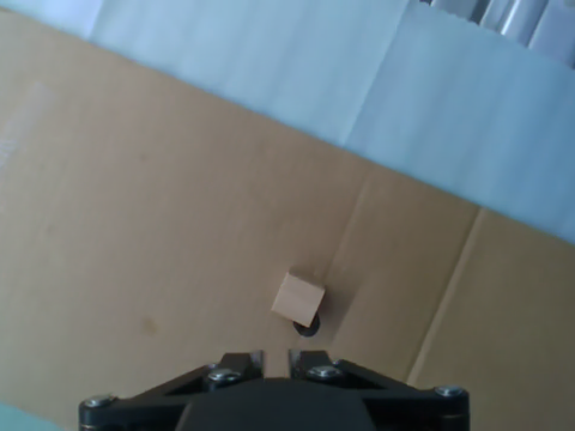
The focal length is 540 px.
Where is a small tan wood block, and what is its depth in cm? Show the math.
Position in the image: (300, 293)
Endpoints: (279, 291), (318, 308)
Span in pixels = sqrt((318 - 279)^2 + (308 - 291)^2) = 43 px
Actual span: about 3.0 cm
Distance from the camera = focal length * actual span / span in pixels = 540 * 3.0 / 43 = 37.7 cm
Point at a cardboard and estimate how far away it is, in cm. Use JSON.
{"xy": [167, 198], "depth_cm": 41.8}
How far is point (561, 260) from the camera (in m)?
0.403
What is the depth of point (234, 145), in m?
0.415
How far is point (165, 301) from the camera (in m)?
0.419
